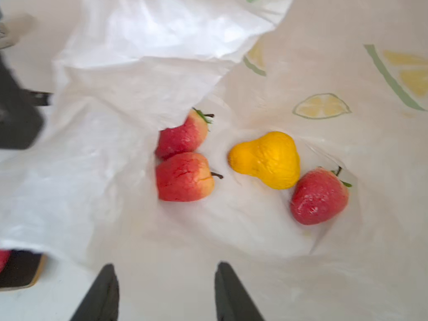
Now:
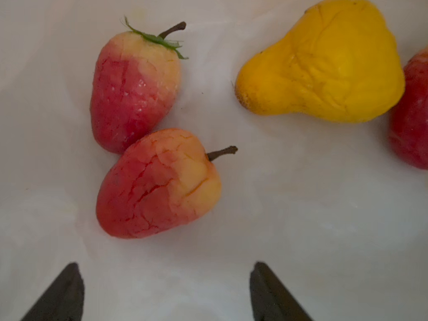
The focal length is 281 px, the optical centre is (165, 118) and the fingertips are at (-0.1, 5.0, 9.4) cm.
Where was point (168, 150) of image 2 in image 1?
[197, 159]
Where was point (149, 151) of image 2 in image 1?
[189, 157]
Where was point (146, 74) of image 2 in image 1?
[196, 126]
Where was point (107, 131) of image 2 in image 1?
[167, 143]
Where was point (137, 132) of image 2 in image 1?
[180, 150]
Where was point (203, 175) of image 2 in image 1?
[210, 174]
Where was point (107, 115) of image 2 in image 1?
[169, 136]
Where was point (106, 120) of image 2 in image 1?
[167, 138]
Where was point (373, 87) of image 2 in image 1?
[286, 169]
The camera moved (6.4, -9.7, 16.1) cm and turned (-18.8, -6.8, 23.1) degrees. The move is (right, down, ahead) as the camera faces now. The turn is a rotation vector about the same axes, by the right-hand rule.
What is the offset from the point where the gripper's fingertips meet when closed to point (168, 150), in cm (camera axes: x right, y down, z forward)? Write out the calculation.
Match in image 1: (197, 159)
Lens distortion: small
With the camera's turn undone = (197, 159) rotated by (18.8, 6.8, -23.1) degrees = (227, 45)
Disparity in y = 45 − 150 = -105 px
Pixels from centre = 45 − 118 = -73 px
Depth = (focal length × move down − pixels from centre × move ahead) / disparity = (281 × (-9.7) − (-73) × 16.1) / (-105) = (-2725.7 − (-1175.3)) / (-105) = -1550.4 / (-105) = 14.8 cm
Right of the camera = (x − centre x) × depth / focal length = (168 − 165) × 14.8 / 281 = 0.2 cm
Down from the camera = (y − centre y) × depth / focal length = (150 − 118) × 14.8 / 281 = 1.7 cm
Offset = (right, down, depth) − fingertips = (0.2, 1.7, 14.8) − (-0.1, 5.0, 9.4) = (0.3, -3.3, 5.4) cm
Would the fingertips close on that exact spot? no
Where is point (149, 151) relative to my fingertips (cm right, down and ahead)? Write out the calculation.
Match in image 1: (189, 157)
Lens distortion: small
With the camera's turn undone = (189, 157) rotated by (18.8, 6.8, -23.1) degrees = (218, 46)
Disparity in y = 46 − 151 = -105 px
Pixels from centre = 46 − 118 = -72 px
Depth = (focal length × move down − pixels from centre × move ahead) / disparity = (281 × (-9.7) − (-72) × 16.1) / (-105) = (-2725.7 − (-1159.2)) / (-105) = -1566.5 / (-105) = 14.9 cm
Right of the camera ≈ -0.9 cm
Down from the camera ≈ 1.6 cm
Offset = (right, down, depth) − fingertips = (-0.9, 1.6, 14.9) − (-0.1, 5.0, 9.4) = (-0.8, -3.4, 5.5) cm
Would the fingertips close on that exact spot? no
